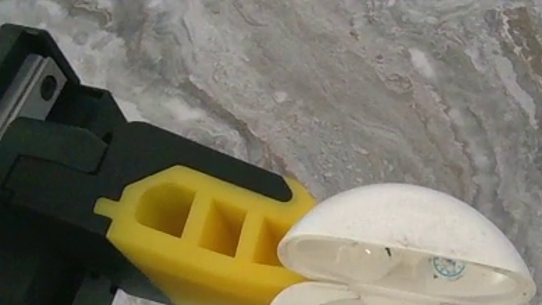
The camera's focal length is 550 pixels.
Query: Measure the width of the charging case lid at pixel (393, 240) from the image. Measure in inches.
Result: 0.9 inches.
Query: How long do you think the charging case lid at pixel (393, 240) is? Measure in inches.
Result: 1.6 inches.
